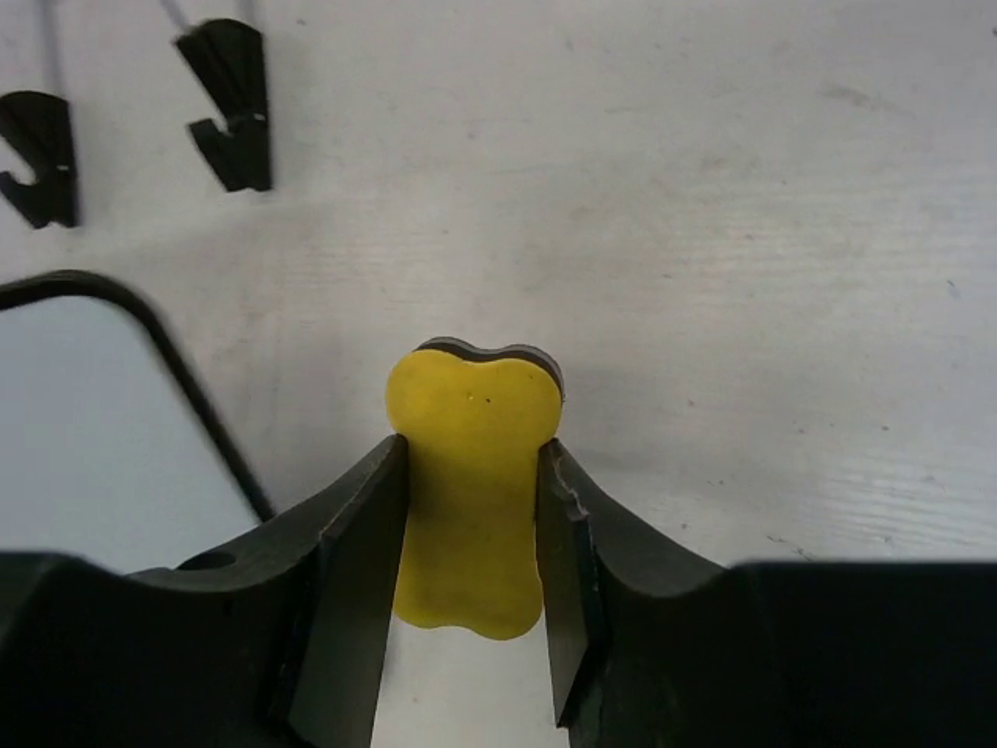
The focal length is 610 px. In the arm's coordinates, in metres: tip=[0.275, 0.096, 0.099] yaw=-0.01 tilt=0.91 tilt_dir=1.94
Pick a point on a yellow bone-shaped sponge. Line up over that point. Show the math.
Yellow bone-shaped sponge: at (475, 412)
Spot straight below the gripper: (473, 451)
Offset right in the picture: about 0.007 m
Offset up in the picture: about 0.011 m
Picture right, in the arm's axes = (cos(yaw), sin(yaw)) = (cos(-0.01), sin(-0.01)) = (1.000, -0.010)
Picture up, in the arm's axes = (-sin(yaw), cos(yaw)) = (0.010, 1.000)
Move = offset right * picture right + offset up * picture up = 0.007 * (1.000, -0.010) + 0.011 * (0.010, 1.000) = (0.007, 0.011) m
Target = tip + move = (0.275, 0.096) + (0.007, 0.011) = (0.282, 0.107) m
Distance to move = sqrt(0.007^2 + 0.011^2) = 0.013 m
Lined up before the move (within 0.02 m)? 0.013 < 0.02, so yes
